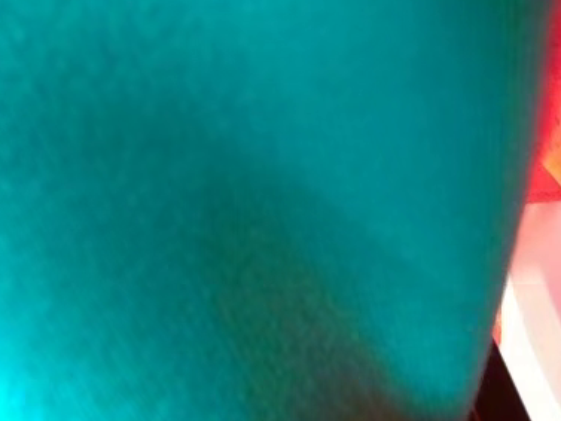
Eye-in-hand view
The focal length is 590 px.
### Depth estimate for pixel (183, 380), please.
0.054 m

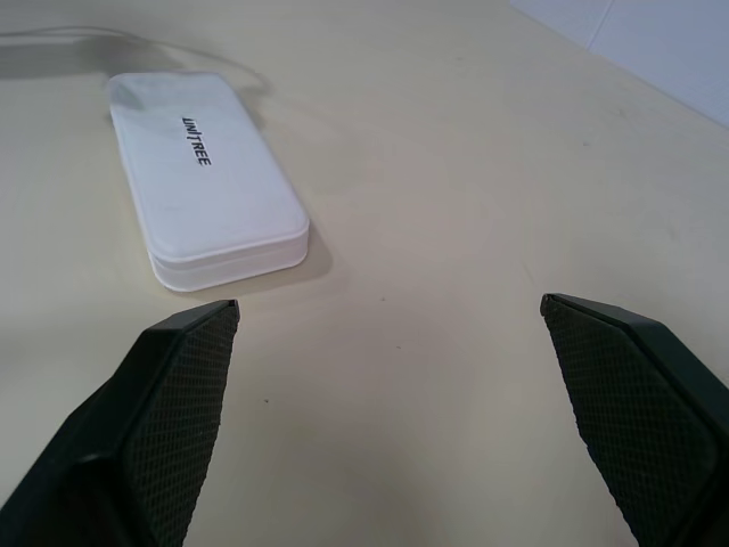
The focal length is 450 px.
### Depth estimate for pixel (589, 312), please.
0.084 m

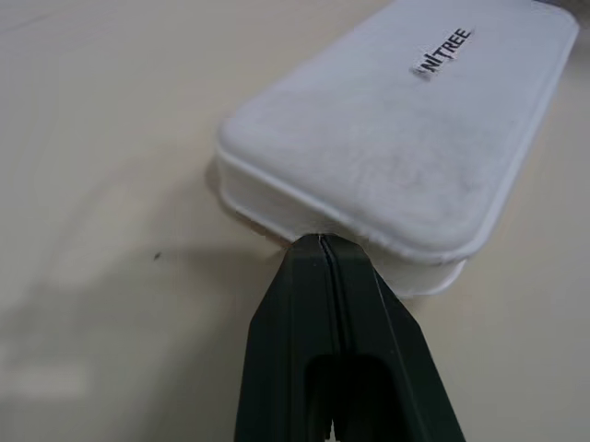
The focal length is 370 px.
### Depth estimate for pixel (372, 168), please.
0.097 m

